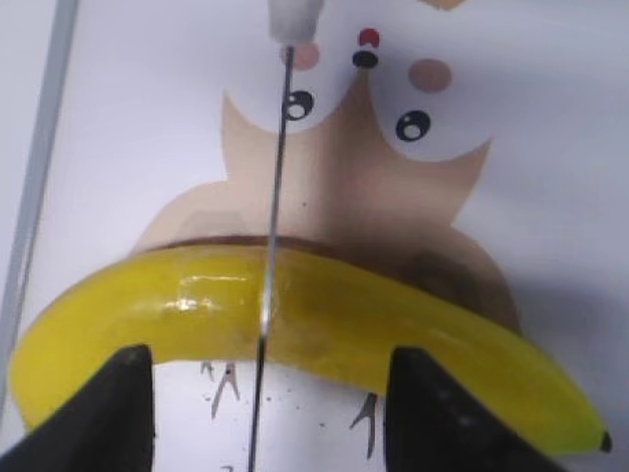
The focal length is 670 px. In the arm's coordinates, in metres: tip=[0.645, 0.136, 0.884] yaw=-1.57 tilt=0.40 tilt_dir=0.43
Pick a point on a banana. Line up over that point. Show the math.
Banana: pixel (184, 301)
Where the gripper would land: (307, 339)
Error right in the picture ≈ -0.036 m
Error up in the picture ≈ 0.009 m
Picture right, in the arm's axes = (cos(yaw), sin(yaw)) = (cos(-1.57), sin(-1.57)) = (0.001, -1.000)
Picture up, in the arm's axes = (-sin(yaw), cos(yaw)) = (1.000, 0.001)
Move = error right × picture right + error up × picture up = -0.036 × (0.001, -1.000) + 0.009 × (1.000, 0.001) = (0.009, 0.036) m
Target = tip + move = (0.645, 0.136) + (0.009, 0.036) = (0.654, 0.172) m
Distance to move = √(0.009² + 0.036²) = 0.037 m
Lined up to begin with (within 0.02 m)? 0.037 ≥ 0.02, so no
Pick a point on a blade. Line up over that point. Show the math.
Blade: pixel (250, 457)
Where the gripper would land: (307, 339)
Error right in the picture ≈ -0.022 m
Error up in the picture ≈ -0.046 m
Picture right, in the arm's axes = (cos(yaw), sin(yaw)) = (cos(-1.57), sin(-1.57)) = (0.001, -1.000)
Picture up, in the arm's axes = (-sin(yaw), cos(yaw)) = (1.000, 0.001)
Move = error right × picture right + error up × picture up = -0.022 × (0.001, -1.000) + (-0.046) × (1.000, 0.001) = (-0.046, 0.022) m
Target = tip + move = (0.645, 0.136) + (-0.046, 0.022) = (0.599, 0.158) m
Distance to move = √((-0.046)² + 0.022²) = 0.051 m
Lined up to begin with (within 0.02 m)? 0.051 ≥ 0.02, so no
